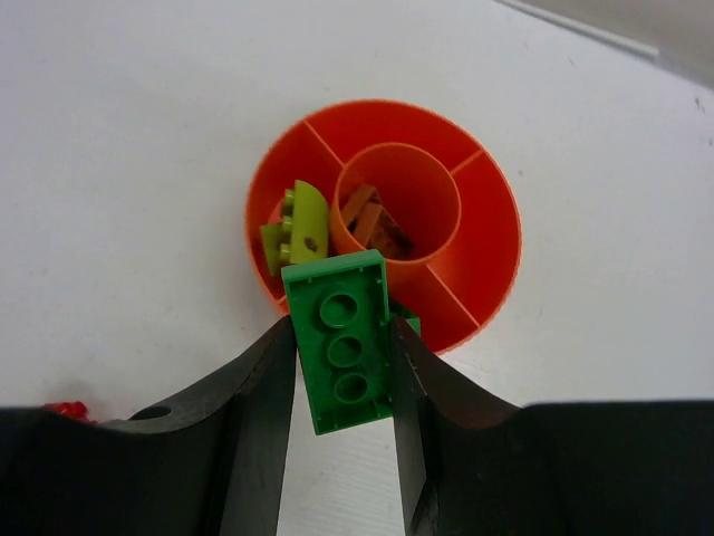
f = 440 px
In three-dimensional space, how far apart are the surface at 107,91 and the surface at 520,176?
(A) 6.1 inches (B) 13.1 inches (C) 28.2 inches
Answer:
B
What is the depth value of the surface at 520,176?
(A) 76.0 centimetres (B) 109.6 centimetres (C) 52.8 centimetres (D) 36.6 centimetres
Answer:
D
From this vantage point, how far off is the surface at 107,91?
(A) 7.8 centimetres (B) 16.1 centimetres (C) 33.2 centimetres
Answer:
C
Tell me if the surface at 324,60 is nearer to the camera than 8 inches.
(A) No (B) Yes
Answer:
A
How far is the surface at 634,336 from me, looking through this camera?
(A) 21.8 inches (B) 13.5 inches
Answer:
B
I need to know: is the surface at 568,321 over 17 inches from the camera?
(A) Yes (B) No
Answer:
B
